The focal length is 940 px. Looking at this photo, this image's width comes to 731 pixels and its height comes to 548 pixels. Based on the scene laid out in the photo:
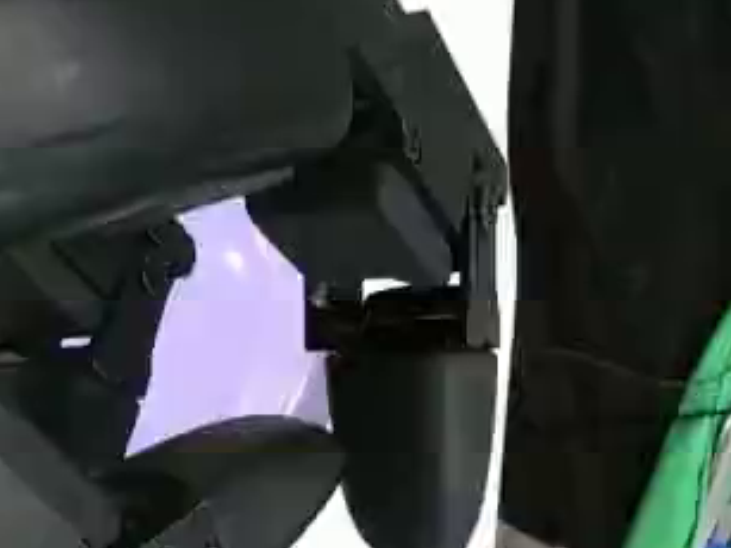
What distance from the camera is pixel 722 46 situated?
2.823ft

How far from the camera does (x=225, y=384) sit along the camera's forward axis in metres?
0.414

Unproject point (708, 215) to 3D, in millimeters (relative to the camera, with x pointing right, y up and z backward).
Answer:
(322, 54, -891)

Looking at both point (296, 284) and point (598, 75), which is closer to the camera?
point (296, 284)

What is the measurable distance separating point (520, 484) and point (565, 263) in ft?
0.859

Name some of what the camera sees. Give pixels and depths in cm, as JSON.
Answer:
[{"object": "plate", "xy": [225, 318], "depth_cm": 40.5}]

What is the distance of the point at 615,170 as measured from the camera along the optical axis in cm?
92.8

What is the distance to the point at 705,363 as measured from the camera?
0.916 m

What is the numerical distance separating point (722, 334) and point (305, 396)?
58.2cm

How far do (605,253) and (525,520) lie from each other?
32.4cm

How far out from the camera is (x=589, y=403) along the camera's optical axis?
38.76 inches

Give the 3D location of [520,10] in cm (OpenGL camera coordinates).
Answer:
(15.1, 25.6, -95.0)

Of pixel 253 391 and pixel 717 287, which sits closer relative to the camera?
pixel 253 391

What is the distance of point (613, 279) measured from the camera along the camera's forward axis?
949mm

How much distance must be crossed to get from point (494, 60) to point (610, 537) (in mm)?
621

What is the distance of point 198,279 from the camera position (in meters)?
0.385

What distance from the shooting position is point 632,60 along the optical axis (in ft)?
2.961
